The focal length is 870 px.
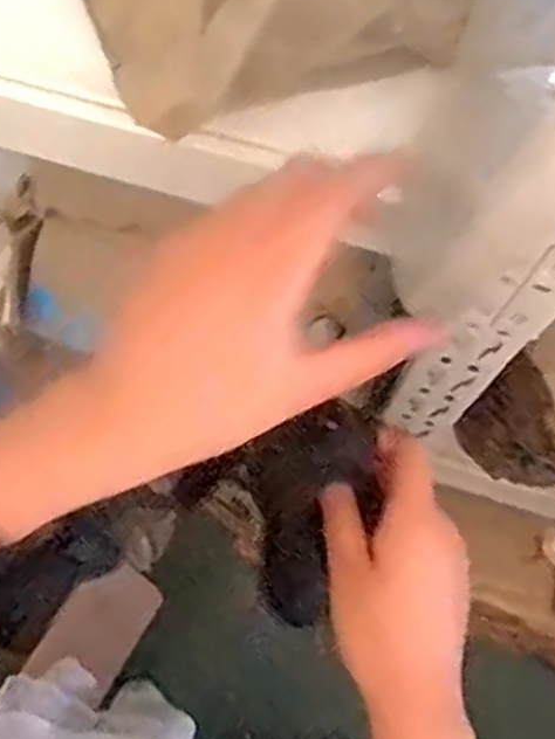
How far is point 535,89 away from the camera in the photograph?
315 mm

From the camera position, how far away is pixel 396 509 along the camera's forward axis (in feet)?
1.285

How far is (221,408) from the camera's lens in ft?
0.995

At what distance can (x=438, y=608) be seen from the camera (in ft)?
1.311

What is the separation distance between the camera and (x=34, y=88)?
406mm

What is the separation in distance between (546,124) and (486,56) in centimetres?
4.1

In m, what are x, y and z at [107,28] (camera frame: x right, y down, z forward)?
(-0.079, -0.159, 0.394)

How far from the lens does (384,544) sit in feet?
1.285

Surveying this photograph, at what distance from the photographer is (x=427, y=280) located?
412 millimetres

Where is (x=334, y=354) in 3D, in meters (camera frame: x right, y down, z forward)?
(0.020, -0.006, 0.310)

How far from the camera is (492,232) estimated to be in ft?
1.267

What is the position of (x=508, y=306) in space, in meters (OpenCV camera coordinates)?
(0.119, -0.033, 0.454)

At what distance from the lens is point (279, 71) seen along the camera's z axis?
0.365 meters
